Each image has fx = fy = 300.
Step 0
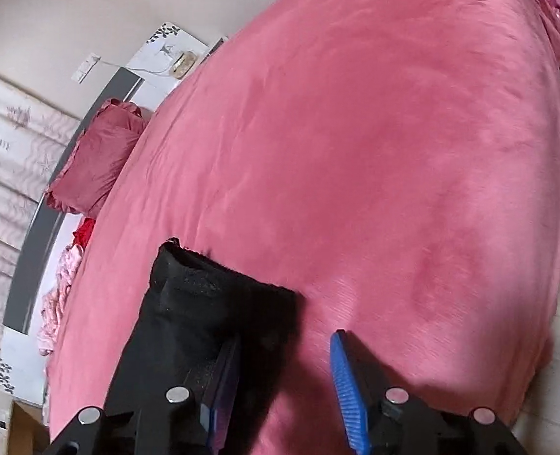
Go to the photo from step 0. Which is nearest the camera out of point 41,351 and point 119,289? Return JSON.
{"answer": "point 119,289"}
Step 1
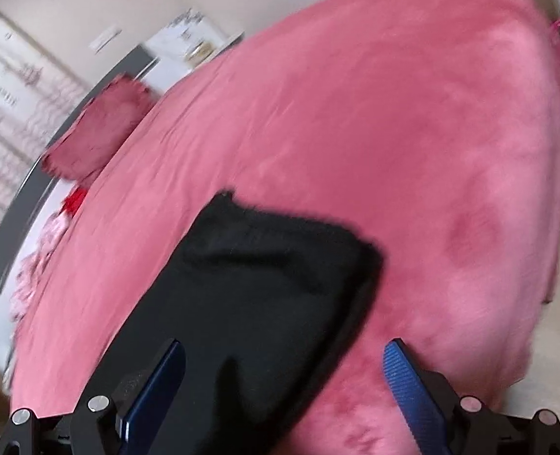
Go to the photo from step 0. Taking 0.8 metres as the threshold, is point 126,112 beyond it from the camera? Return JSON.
{"answer": true}
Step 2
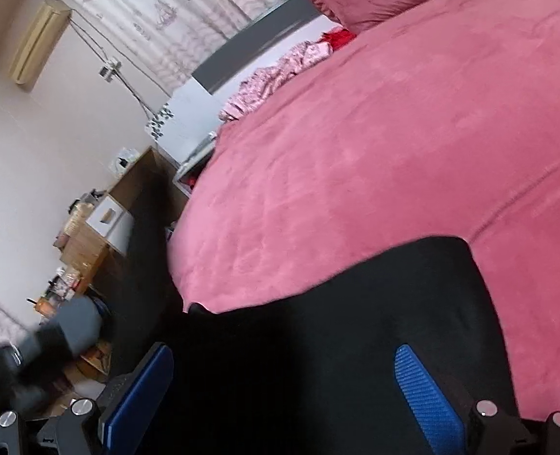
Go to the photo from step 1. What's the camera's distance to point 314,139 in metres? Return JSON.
{"answer_m": 0.25}
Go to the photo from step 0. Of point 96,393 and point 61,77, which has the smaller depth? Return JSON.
{"answer": "point 96,393"}
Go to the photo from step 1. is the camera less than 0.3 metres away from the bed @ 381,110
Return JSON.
{"answer": true}
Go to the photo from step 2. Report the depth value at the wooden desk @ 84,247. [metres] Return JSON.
{"answer_m": 1.44}
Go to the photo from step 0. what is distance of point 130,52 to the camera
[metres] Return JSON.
{"answer_m": 1.69}
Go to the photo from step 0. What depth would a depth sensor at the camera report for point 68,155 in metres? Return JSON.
{"answer_m": 1.50}
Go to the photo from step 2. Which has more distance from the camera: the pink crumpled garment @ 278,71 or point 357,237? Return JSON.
{"answer": "pink crumpled garment @ 278,71"}
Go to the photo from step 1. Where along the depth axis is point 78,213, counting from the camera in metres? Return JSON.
{"answer_m": 1.13}
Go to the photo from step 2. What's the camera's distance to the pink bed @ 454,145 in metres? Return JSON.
{"answer_m": 0.27}
